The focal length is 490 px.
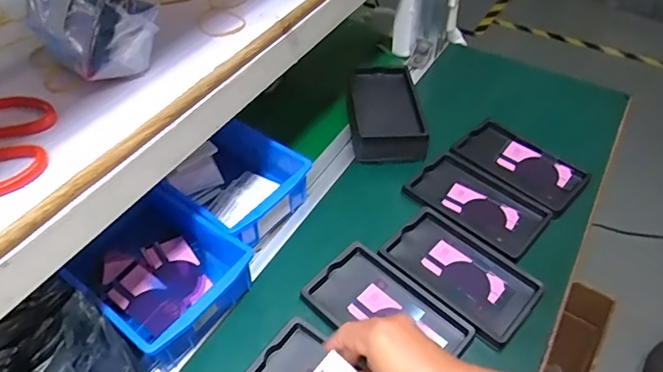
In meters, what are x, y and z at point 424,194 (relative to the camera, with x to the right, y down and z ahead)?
(0.115, 0.011, 0.605)

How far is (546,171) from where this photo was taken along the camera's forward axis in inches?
25.13

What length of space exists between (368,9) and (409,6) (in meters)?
0.096

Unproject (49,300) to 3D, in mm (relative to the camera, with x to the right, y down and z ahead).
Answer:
(-278, 113, 482)

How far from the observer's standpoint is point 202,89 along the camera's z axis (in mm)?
399

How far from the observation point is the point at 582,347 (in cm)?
107.8

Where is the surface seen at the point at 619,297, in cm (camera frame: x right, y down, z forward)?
(69.3, 26.8, 117.7)

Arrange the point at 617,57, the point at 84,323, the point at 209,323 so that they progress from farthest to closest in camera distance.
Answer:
the point at 617,57 → the point at 209,323 → the point at 84,323

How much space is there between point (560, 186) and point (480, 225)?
0.134 meters

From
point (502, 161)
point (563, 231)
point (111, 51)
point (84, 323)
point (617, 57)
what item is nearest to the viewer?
point (111, 51)

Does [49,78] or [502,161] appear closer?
[49,78]

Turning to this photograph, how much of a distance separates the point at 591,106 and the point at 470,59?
213 millimetres

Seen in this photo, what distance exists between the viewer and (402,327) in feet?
1.299

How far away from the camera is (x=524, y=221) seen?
0.590 meters

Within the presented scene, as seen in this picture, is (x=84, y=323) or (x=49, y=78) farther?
(x=84, y=323)

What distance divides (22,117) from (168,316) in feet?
0.749

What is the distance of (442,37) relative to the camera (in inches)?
32.16

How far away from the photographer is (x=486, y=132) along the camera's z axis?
0.683 metres

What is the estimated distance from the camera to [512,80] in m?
0.886

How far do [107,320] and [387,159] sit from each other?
38.2cm

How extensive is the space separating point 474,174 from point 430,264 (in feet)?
0.503

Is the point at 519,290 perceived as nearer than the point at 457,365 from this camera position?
No

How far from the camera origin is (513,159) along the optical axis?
656mm
